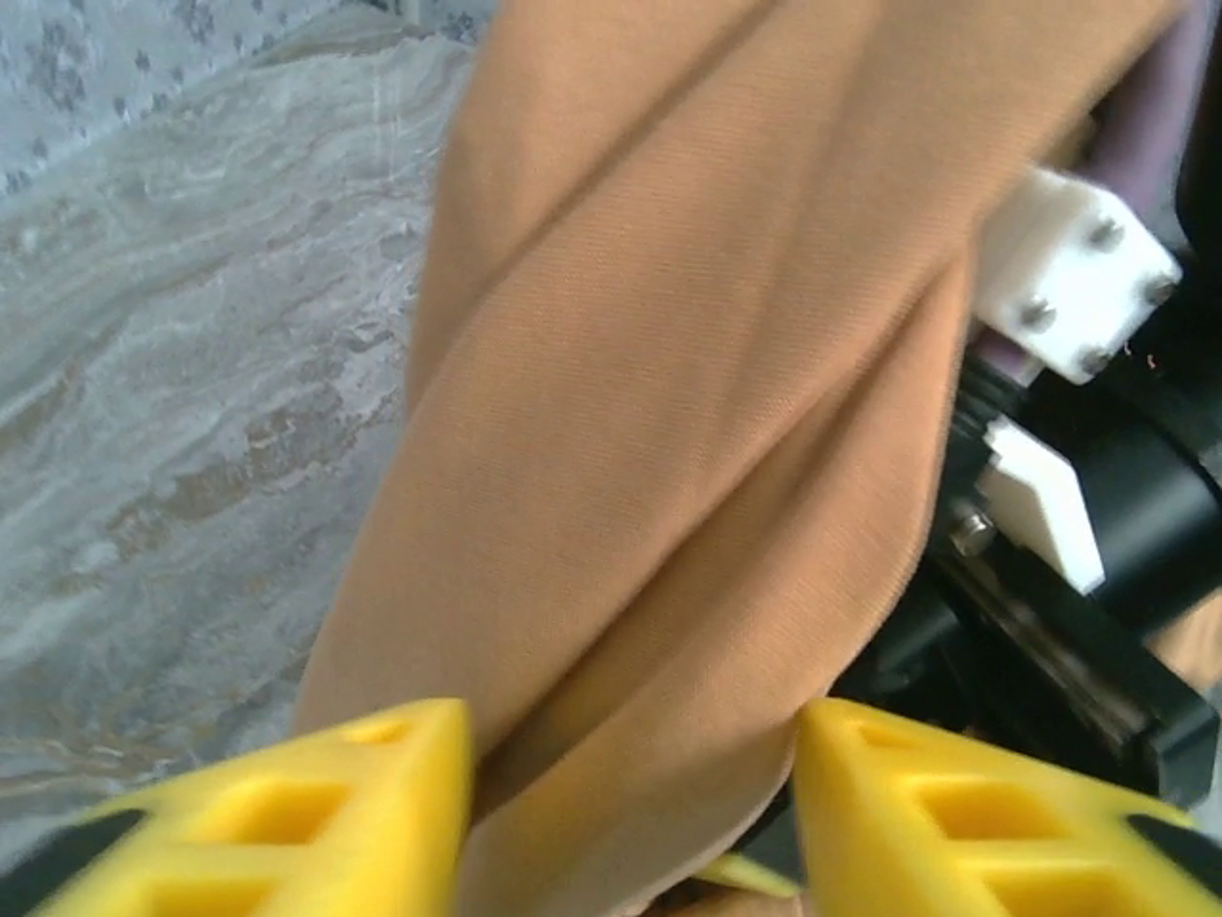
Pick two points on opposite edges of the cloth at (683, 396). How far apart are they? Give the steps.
Physical span: about 6.4 cm
Edge pixels: (424, 274), (928, 511)
Span in pixels = sqrt((928 - 424)^2 + (511 - 274)^2) = 557 px
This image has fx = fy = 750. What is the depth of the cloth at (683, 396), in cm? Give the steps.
Distance = focal length * physical span / span in pixels = 750 * 6.4 / 557 = 8.6 cm
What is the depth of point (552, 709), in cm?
9.6
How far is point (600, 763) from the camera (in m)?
0.09
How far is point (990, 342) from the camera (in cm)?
8.5
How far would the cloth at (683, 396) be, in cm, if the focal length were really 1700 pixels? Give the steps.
Distance = focal length * physical span / span in pixels = 1700 * 6.4 / 557 = 19.5 cm
